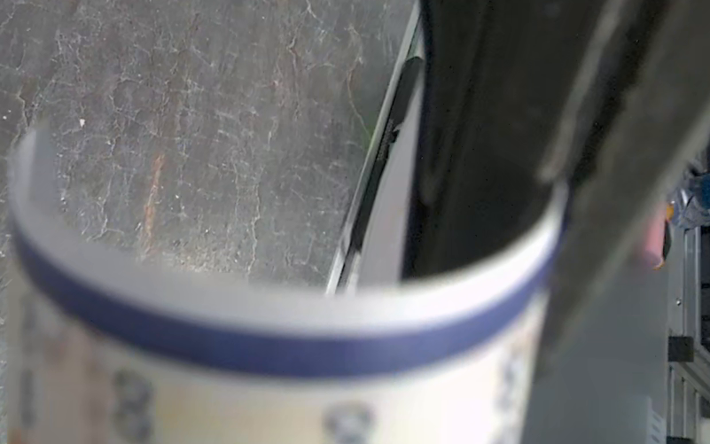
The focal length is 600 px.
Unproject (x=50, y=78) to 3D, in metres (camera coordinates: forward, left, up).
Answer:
(0.336, 0.190, 0.084)

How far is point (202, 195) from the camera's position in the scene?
0.405 m

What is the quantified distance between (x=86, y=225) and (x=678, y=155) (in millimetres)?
341

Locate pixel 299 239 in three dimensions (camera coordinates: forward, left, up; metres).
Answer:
(0.462, 0.046, -0.011)

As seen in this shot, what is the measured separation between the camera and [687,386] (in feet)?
2.814

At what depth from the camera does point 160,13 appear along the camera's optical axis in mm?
400

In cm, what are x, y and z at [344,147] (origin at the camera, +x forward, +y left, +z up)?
(51.2, 1.2, 6.1)

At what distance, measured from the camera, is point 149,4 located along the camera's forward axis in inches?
15.53

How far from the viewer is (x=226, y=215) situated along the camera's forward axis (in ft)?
1.366

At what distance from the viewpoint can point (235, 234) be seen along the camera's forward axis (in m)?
0.420

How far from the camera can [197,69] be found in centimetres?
41.6

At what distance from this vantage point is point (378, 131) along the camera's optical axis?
545mm

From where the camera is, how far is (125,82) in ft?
1.224
